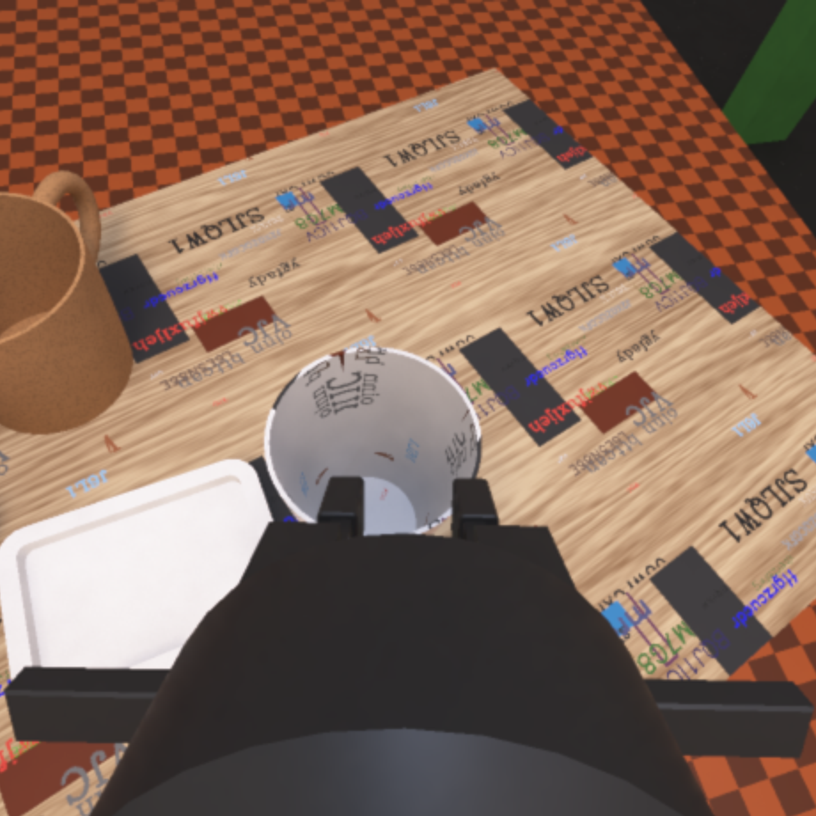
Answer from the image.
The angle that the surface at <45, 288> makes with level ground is 86 degrees.
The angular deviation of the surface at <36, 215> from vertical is 1 degree.
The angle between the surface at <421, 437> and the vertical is 8 degrees.
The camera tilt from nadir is 29 degrees.
